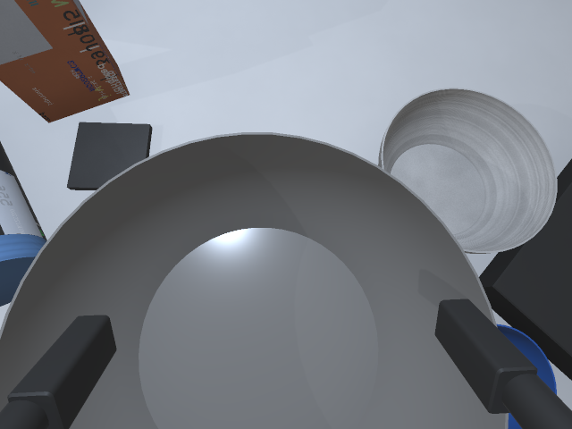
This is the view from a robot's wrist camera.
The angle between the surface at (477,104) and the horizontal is 77°.
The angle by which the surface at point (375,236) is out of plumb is 23°.
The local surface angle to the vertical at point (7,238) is 34°.
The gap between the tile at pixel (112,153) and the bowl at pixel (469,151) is 16.4 cm.
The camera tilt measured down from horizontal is 74°.
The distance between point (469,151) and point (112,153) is 26.6 cm.
